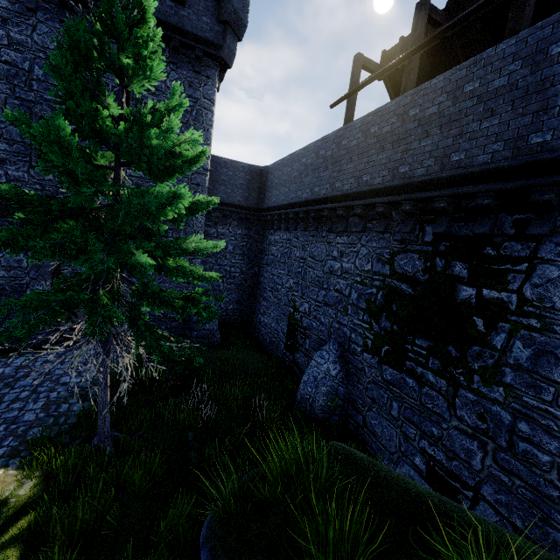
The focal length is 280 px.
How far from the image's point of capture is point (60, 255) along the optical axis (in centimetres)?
409

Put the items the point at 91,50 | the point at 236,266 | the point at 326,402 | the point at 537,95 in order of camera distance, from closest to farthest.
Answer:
the point at 91,50 → the point at 537,95 → the point at 326,402 → the point at 236,266

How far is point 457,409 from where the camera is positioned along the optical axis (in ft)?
21.2

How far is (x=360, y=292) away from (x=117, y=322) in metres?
7.45

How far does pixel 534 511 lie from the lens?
201 inches

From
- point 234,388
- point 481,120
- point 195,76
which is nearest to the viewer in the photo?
point 481,120

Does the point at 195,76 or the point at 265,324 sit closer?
the point at 195,76

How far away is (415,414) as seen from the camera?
743 cm

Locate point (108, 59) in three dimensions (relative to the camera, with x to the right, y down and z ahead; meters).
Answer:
(-3.19, -4.10, 5.21)

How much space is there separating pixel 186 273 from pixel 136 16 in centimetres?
500

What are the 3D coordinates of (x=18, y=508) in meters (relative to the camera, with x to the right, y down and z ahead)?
(-4.90, 4.29, 5.25)

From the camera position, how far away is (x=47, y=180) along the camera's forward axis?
11.5 meters

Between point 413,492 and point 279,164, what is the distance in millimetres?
14849

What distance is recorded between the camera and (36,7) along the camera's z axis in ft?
34.2

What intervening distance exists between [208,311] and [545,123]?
7.39 meters

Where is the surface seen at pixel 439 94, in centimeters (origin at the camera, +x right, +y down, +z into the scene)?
(391, -455, 685)

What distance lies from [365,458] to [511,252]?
195 inches

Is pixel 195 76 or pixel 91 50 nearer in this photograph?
pixel 91 50

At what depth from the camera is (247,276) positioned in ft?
61.5

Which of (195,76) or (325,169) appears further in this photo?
(195,76)

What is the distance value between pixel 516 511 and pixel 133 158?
33.1 feet

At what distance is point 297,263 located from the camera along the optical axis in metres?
13.9

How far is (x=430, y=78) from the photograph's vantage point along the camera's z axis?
1063 centimetres
